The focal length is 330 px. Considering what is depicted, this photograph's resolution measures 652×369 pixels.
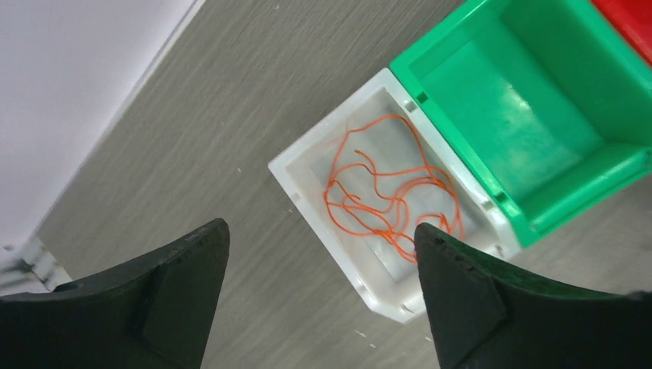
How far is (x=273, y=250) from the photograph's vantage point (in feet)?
1.17

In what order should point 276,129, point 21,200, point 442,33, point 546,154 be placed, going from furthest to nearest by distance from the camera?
point 21,200 → point 276,129 → point 546,154 → point 442,33

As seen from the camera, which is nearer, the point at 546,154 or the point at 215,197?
the point at 546,154

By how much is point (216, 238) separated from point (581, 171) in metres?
0.29

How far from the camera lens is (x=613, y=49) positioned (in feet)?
0.69

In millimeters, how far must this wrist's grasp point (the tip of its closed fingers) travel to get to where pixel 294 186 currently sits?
119

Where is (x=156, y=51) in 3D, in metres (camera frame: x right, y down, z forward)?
(-0.193, -0.154, 0.375)

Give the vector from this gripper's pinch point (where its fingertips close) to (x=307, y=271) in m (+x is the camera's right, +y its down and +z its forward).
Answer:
(-0.017, 0.072, 0.200)

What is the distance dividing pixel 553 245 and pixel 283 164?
9.80 inches

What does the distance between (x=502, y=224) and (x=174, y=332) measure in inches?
8.47

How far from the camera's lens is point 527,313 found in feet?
0.21

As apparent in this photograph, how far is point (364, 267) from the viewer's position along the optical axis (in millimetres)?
274

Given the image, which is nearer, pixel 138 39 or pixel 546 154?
pixel 546 154

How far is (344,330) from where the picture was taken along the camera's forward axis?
13.58 inches

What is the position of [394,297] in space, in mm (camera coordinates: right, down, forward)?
(60, 96, 289)

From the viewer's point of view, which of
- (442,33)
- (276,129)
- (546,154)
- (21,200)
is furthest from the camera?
(21,200)

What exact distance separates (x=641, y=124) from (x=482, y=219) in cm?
13.0

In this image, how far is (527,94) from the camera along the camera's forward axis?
0.29 meters

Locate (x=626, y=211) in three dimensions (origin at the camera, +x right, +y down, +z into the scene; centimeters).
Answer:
(25.5, 2.1, 27.9)

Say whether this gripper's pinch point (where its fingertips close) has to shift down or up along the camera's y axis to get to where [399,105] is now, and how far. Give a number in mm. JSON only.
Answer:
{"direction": "up", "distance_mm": 77}

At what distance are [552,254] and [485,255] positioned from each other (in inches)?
9.92

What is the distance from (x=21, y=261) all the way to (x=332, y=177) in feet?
1.54

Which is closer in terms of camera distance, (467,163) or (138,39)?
(467,163)

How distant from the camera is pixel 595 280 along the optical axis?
288 mm

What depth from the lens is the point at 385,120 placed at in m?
0.32

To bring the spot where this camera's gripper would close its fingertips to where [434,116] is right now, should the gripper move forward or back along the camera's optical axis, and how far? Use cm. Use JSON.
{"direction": "forward", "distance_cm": 8.6}

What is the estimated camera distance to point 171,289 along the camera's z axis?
0.09 metres
